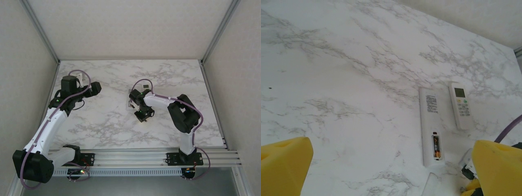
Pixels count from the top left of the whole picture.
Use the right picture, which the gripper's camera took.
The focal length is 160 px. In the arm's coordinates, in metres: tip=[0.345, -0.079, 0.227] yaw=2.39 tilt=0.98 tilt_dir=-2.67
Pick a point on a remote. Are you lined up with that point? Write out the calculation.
Remote: at (429, 118)
Going straight down, the gripper lands at: (336, 155)
Offset right in the image ≈ 0.193 m
Offset up in the image ≈ 0.085 m
Image right, in the arm's axes = (cos(yaw), sin(yaw)) = (cos(2.39), sin(2.39)) = (-0.731, 0.683)
Image up, in the arm's axes = (-sin(yaw), cos(yaw)) = (-0.683, -0.731)
Move = offset right × image right + offset up × image up = 0.193 × (-0.731, 0.683) + 0.085 × (-0.683, -0.731) = (-0.199, 0.070) m
Target = tip + move = (0.345, -0.079) + (-0.199, 0.070) = (0.146, -0.009) m
Distance to move = √((-0.199)² + 0.070²) = 0.211 m
Lined up (within 0.02 m)? 0.211 ≥ 0.02, so no
